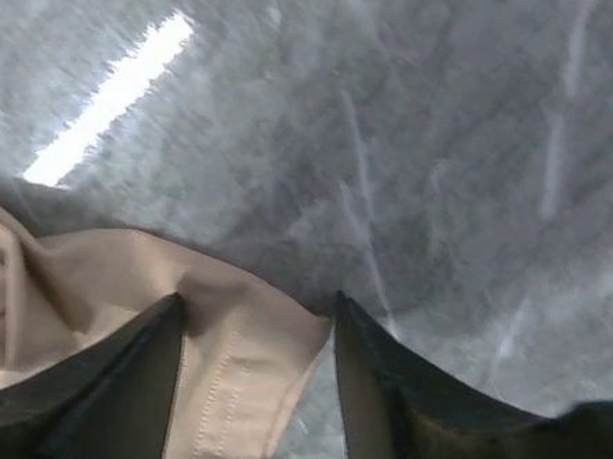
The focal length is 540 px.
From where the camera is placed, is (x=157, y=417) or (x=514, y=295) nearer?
(x=157, y=417)

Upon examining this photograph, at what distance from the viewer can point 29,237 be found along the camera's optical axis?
5.28 inches

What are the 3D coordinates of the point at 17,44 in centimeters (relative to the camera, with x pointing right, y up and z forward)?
(-6.9, 4.4, 12.6)

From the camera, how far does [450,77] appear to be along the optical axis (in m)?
0.121

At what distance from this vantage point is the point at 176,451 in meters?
0.165

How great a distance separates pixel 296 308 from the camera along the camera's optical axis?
14.7 cm

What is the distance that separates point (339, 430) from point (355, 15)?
0.122 meters

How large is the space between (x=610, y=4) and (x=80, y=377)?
12.3 centimetres

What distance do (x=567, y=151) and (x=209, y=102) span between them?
83 millimetres

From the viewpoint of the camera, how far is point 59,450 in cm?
6.3

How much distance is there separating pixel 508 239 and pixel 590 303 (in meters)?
0.029

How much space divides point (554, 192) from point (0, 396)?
0.122 m

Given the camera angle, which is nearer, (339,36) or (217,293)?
(339,36)

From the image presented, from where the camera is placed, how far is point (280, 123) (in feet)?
0.423

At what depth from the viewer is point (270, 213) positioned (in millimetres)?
139

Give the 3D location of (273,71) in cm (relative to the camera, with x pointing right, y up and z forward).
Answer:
(-0.8, 3.6, 12.4)

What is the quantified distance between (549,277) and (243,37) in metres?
0.096

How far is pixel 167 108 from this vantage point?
0.130m

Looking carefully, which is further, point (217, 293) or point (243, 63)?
point (217, 293)

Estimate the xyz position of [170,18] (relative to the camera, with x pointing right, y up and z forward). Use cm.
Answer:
(-3.1, 4.7, 12.0)

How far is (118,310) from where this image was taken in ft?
0.466
